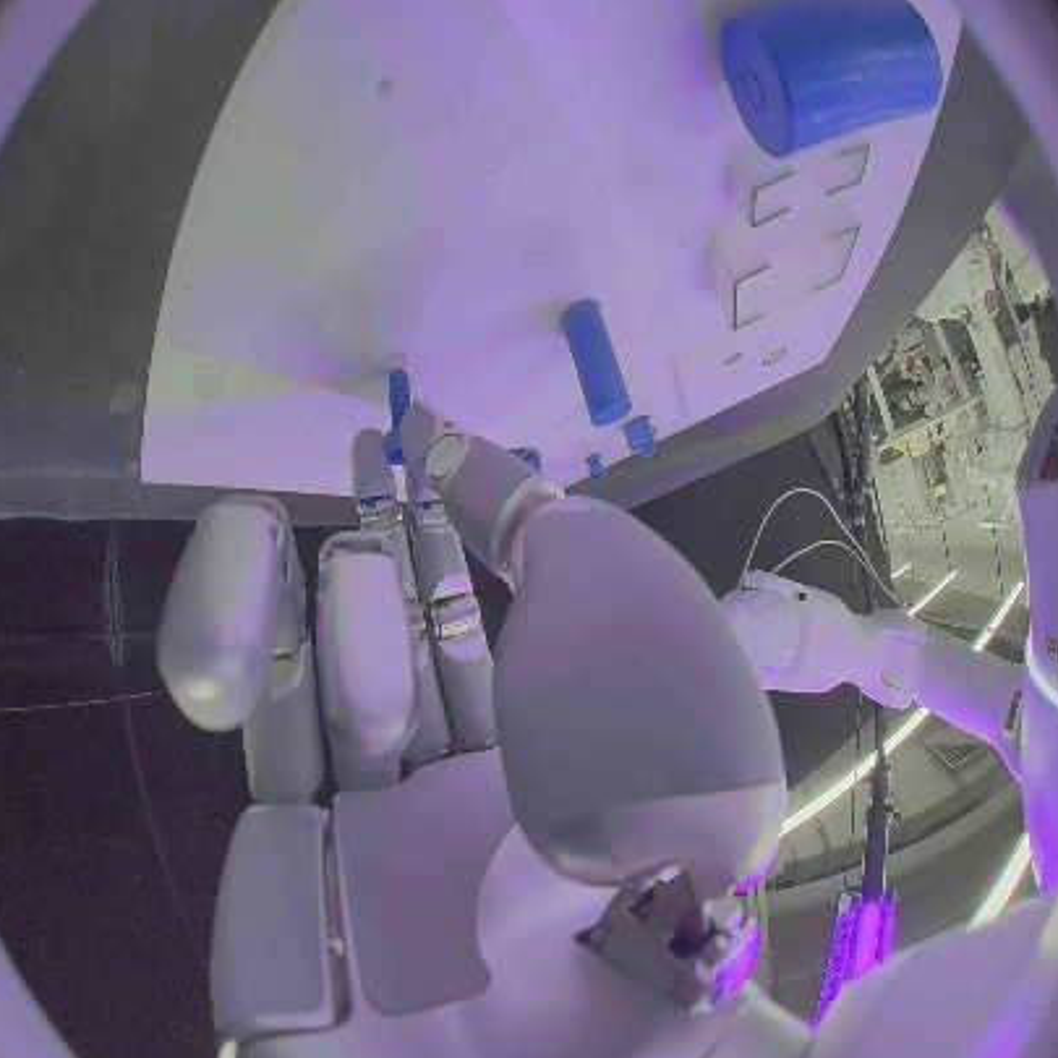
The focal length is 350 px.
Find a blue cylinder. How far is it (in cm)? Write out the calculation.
Position in the image: (594, 359)
Edges: (577, 301), (614, 421)
Apparent size = sqrt((614 - 577)^2 + (421 - 301)^2) = 126 px
Physical size ≈ 4.2 cm
Depth = focal length * physical size / apparent size = 350 * 4.2 / 126 = 11.7 cm
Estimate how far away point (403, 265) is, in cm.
9.9
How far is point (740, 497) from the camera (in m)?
0.672
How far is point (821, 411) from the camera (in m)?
0.477
